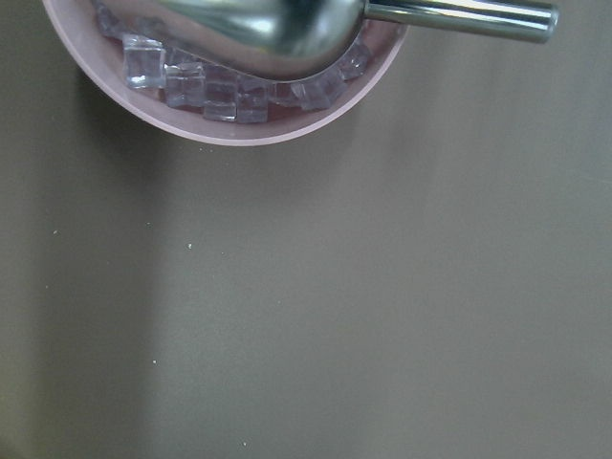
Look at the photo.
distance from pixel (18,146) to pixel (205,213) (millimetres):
139
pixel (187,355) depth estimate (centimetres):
35.7
